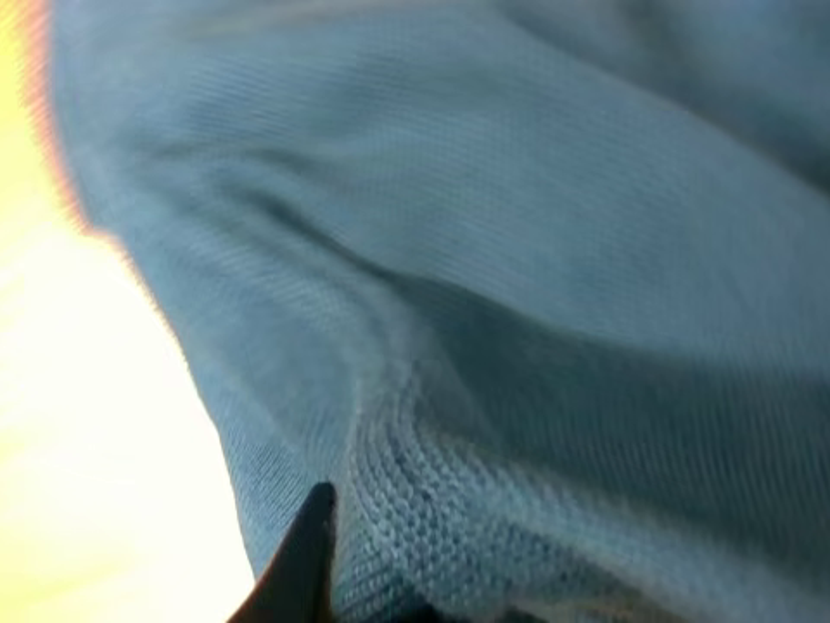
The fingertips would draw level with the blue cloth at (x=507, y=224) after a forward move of 7 cm.
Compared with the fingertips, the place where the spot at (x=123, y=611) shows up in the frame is lower.
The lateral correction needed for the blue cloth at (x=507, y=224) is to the right.
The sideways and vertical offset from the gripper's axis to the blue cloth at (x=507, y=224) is 4 cm right and 3 cm up.
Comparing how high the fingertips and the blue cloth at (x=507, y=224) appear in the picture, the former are lower.
